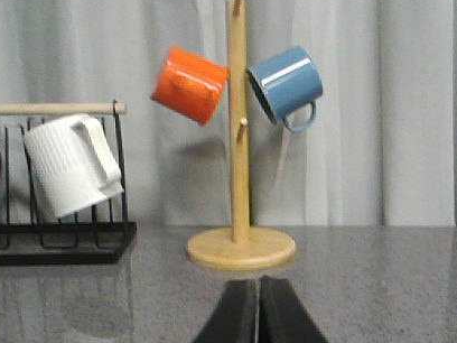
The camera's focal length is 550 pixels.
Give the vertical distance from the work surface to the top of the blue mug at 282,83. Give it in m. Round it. 0.23
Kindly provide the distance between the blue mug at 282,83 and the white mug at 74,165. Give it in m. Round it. 0.24
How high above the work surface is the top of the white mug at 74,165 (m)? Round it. 0.16
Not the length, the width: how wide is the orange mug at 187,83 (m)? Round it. 0.07
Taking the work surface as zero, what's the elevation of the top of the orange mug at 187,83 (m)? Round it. 0.23
